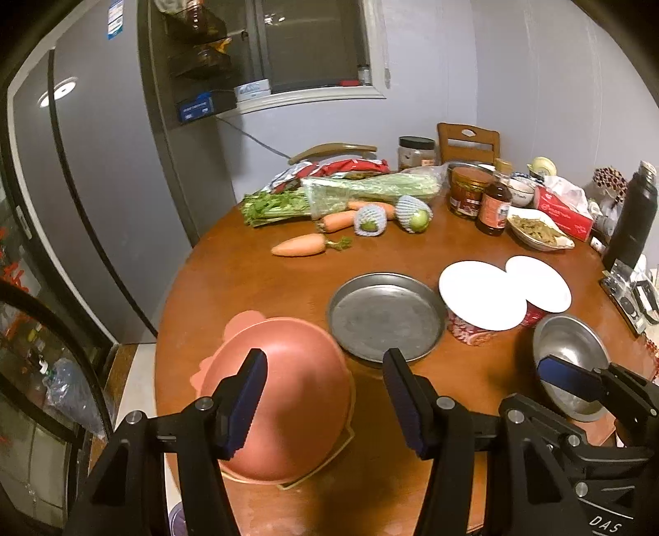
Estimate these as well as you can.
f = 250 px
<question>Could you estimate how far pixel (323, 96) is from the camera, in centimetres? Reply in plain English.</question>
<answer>Pixel (323, 96) is at a depth of 105.2 centimetres.</answer>
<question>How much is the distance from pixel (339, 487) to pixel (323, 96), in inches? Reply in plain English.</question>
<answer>The 3D distance between pixel (339, 487) and pixel (323, 96) comes to 58.0 inches.</answer>
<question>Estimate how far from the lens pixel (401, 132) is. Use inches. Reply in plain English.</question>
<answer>From the lens, pixel (401, 132) is about 47.7 inches away.</answer>
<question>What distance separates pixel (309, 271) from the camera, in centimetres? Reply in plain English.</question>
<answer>The range from the camera to pixel (309, 271) is 37.7 centimetres.</answer>
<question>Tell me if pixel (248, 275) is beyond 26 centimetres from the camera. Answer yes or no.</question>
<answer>Yes.</answer>
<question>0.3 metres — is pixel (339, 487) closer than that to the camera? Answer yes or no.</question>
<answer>Yes.</answer>
